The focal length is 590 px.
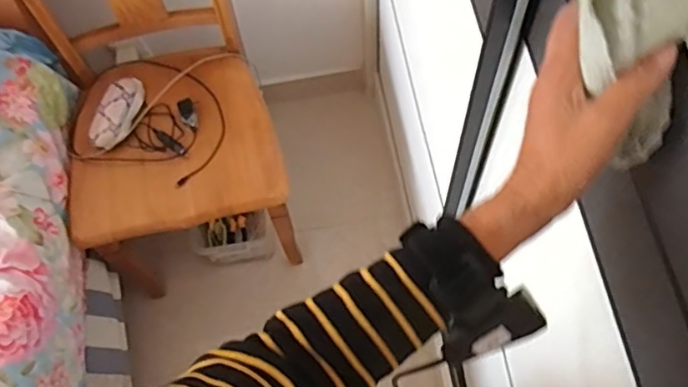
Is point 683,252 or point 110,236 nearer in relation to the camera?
point 683,252

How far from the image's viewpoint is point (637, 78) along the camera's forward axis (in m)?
0.34

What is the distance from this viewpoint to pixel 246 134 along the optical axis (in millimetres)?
1200

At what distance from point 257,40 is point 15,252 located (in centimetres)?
80.3

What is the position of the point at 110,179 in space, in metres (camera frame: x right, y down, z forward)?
(-0.472, -0.026, 1.202)

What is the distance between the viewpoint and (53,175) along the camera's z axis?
116.0 centimetres

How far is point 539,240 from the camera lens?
844mm

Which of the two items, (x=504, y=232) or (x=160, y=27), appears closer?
(x=504, y=232)

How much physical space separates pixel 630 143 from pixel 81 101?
1199 millimetres

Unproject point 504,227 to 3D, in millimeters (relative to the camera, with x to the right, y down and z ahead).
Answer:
(101, 22, 368)

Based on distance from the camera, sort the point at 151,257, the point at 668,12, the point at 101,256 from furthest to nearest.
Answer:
the point at 151,257 → the point at 101,256 → the point at 668,12

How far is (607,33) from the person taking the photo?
32.4 cm

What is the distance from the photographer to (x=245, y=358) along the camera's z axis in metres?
0.35

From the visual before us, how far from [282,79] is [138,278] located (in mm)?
657

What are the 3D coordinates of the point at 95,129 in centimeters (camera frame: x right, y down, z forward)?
(-50.9, -12.9, 122.6)

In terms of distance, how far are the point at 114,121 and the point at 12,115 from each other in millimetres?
186

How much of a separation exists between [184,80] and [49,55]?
0.932 feet

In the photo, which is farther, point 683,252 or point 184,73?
point 184,73

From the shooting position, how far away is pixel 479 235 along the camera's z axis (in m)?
0.37

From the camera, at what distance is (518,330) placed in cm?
39.1

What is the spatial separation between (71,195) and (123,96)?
23.2 cm

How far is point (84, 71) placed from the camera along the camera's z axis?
129.4cm

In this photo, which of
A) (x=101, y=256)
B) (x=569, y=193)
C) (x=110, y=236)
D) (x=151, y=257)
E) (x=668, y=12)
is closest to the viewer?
(x=668, y=12)
